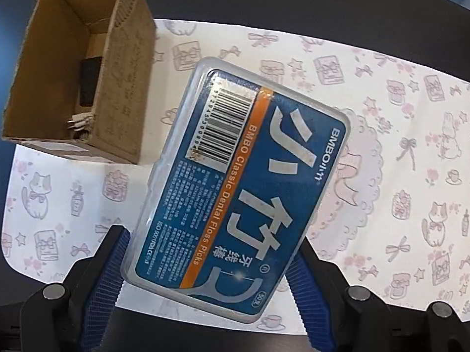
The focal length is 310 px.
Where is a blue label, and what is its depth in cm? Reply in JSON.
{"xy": [253, 163], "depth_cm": 9.4}
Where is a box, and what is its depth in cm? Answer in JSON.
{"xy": [88, 12], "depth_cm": 34.8}
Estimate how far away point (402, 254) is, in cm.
32.6
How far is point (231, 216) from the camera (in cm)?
9.5
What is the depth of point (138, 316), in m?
0.34
